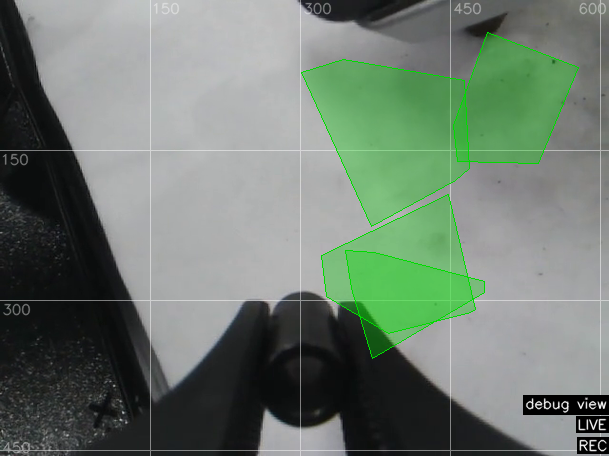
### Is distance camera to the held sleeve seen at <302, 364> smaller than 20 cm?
Yes

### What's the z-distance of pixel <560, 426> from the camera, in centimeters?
15.3 cm

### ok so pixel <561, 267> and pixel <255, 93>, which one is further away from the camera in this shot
Pixel <255, 93>

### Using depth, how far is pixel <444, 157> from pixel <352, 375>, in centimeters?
12.5 cm

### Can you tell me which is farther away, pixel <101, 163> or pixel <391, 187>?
Pixel <101, 163>

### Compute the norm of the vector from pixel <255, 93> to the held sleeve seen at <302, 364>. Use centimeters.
16.8 cm

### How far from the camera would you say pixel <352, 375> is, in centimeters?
9.4 cm

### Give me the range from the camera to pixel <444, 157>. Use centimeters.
19.6 cm

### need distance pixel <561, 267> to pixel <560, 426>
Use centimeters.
5.3 cm

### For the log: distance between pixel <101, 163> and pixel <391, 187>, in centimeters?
15.0 cm

